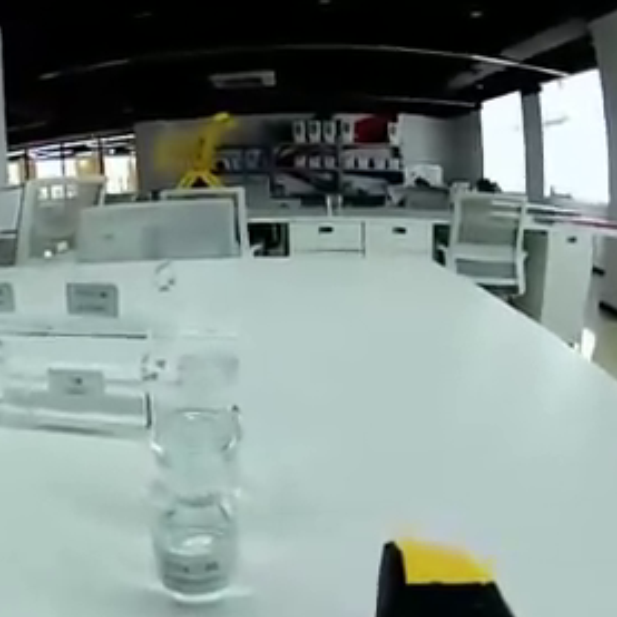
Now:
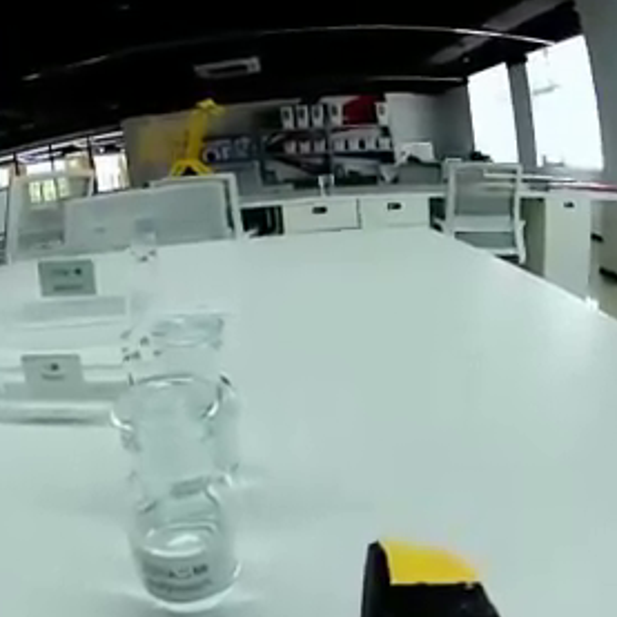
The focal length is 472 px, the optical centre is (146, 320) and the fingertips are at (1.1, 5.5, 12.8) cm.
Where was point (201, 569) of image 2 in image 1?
[212, 566]
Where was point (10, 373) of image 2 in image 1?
[33, 382]
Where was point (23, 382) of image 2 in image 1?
[46, 391]
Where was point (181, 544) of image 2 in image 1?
[195, 545]
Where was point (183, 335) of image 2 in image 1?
[205, 368]
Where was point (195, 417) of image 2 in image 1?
[218, 446]
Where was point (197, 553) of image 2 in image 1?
[208, 553]
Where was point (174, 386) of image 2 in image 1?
[203, 420]
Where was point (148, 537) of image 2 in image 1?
[167, 538]
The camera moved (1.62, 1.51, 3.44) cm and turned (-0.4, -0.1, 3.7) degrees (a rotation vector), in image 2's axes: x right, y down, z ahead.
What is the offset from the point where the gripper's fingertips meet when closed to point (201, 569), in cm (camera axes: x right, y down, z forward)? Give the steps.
Match in image 1: (212, 566)
Lens distortion: too large to triangulate
Depth by eye: about 15.9 cm
Right of the camera: about 2.1 cm
Down from the camera: about 9.3 cm
From the fingertips = (right, down, depth) - fingertips = (2.1, 9.3, 15.9) - (1.1, 5.5, 12.8) = (1.0, 3.8, 3.1) cm
Between the fingers? no
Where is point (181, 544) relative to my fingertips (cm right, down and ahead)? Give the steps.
Match in image 1: (195, 545)
Lens distortion: too large to triangulate
Depth by eye: about 16.0 cm
Right of the camera: about 1.3 cm
Down from the camera: about 8.3 cm
From the fingertips = (right, down, depth) - fingertips = (1.3, 8.3, 16.0) - (1.1, 5.5, 12.8) = (0.2, 2.8, 3.2) cm
Between the fingers? no
